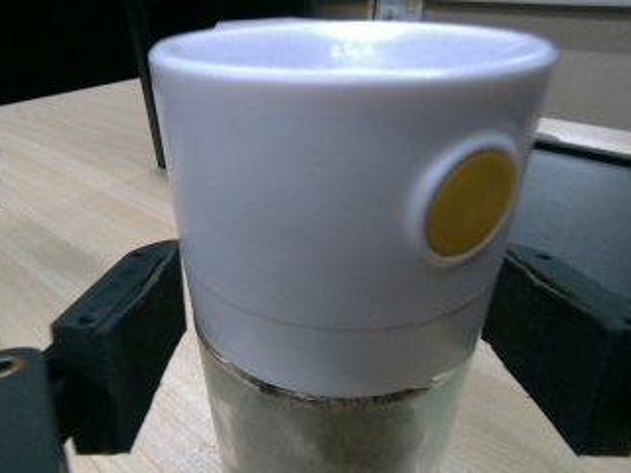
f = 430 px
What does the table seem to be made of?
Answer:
It seems to be made of light-coloured wood or a wood-look laminate.
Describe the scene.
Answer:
A container with a white upper part, a yellow-brown round button and a clear lower part stands on a pale wood-grain table. Two dark gripper jaws are on either side of it. A dark, flat item lies behind it on the right, and there is a black area at the upper left.
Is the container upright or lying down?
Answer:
The container is standing upright.
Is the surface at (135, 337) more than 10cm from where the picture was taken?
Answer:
no
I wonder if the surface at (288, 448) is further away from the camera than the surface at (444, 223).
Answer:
yes
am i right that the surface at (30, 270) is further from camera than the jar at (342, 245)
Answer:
yes
